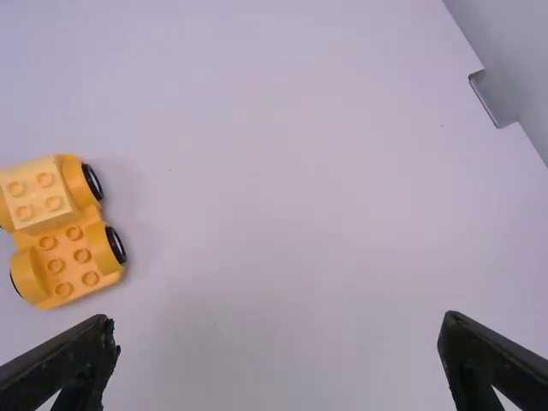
depth order the point at (451, 50) vs the point at (395, 390) - farther: the point at (451, 50)
closer to viewer the point at (460, 395) vs the point at (344, 98): the point at (460, 395)
3D dist the point at (395, 390) to the point at (265, 39): 31.1 centimetres
